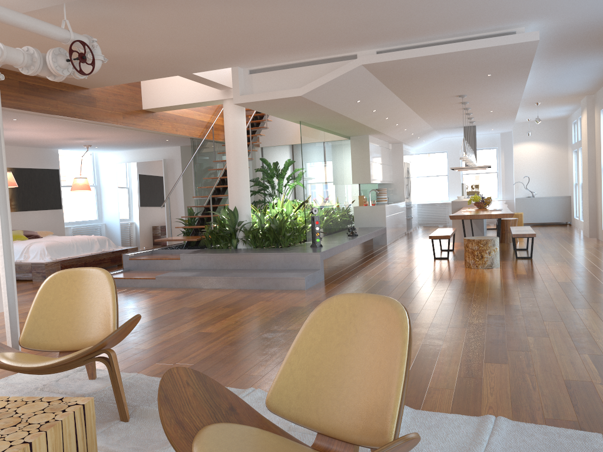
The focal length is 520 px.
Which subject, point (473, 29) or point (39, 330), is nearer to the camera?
point (39, 330)

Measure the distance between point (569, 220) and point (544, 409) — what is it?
12.1 metres

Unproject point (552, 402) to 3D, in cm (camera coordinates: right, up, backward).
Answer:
(128, -90, -266)

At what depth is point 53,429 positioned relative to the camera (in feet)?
4.75

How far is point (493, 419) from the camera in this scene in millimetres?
2468

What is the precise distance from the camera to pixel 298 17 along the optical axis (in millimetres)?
4692

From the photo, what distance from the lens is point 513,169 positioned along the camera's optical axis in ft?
46.2

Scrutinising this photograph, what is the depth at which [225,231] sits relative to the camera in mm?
7881

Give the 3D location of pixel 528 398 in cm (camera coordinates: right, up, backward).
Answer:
(118, -90, -272)

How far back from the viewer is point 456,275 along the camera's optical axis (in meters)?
6.63

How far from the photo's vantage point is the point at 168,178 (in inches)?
468

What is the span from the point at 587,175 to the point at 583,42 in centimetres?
463

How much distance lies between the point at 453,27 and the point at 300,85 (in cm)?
185

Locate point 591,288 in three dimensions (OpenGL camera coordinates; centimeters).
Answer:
(299, -65, -538)

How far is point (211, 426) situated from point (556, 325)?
3.33 meters

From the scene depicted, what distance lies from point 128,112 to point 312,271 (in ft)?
12.4

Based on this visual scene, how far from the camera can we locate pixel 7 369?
2.67 metres

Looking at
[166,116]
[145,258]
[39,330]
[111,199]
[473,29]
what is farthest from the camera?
[111,199]

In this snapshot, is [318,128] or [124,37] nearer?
[124,37]

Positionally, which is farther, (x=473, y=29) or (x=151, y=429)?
(x=473, y=29)

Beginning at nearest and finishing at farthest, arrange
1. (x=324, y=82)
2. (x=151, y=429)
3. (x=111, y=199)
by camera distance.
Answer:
(x=151, y=429), (x=324, y=82), (x=111, y=199)

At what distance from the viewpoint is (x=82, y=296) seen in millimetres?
3185

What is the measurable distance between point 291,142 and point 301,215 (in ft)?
11.9
